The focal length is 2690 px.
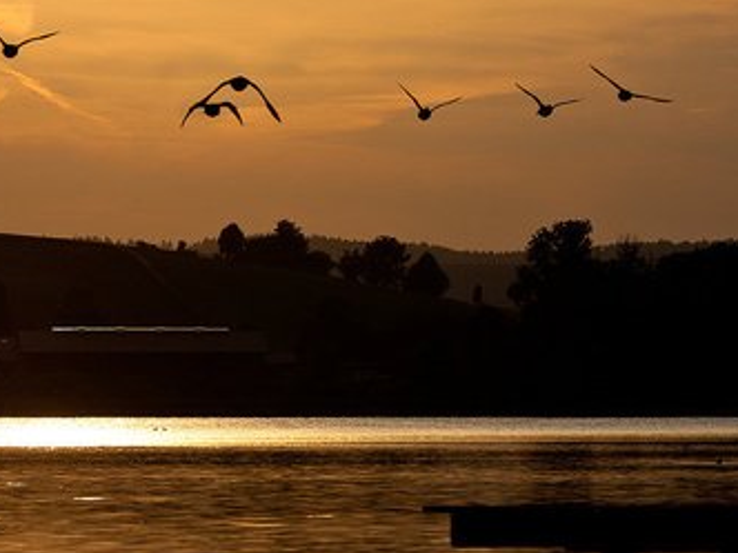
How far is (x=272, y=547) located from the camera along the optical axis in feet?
263

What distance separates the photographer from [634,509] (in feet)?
99.3

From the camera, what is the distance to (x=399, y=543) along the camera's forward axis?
262 feet

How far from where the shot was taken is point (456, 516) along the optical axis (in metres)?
30.5

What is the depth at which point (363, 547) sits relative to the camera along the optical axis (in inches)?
3094
